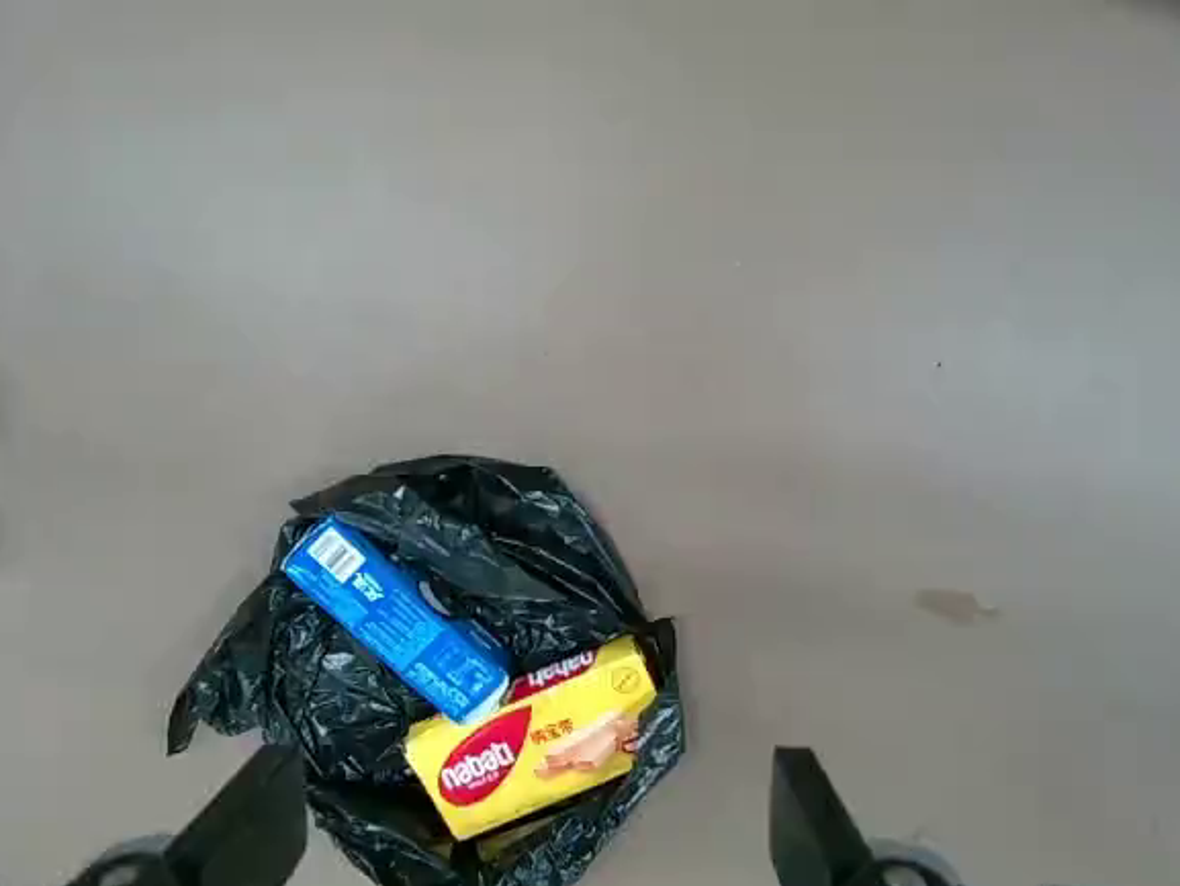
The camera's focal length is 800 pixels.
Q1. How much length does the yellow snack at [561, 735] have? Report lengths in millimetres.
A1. 196

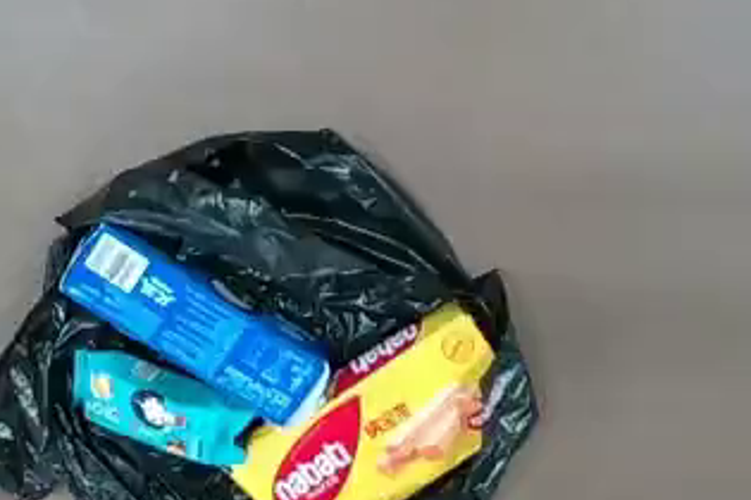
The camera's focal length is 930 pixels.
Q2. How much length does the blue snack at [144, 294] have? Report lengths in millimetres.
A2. 186

